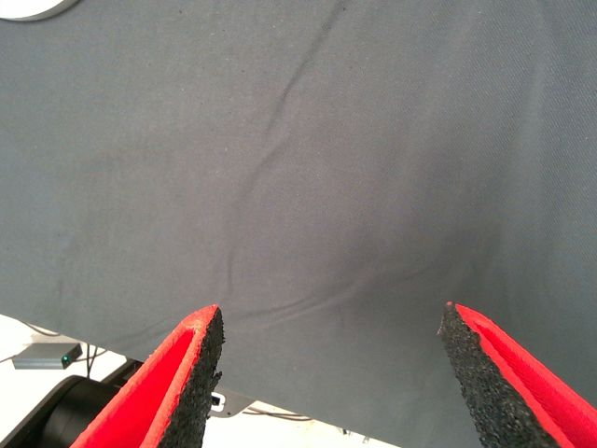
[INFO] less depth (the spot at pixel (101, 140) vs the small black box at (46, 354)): the spot at pixel (101, 140)
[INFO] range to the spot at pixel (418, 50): 188 mm
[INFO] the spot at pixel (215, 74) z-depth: 203 mm
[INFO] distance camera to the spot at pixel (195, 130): 213 mm
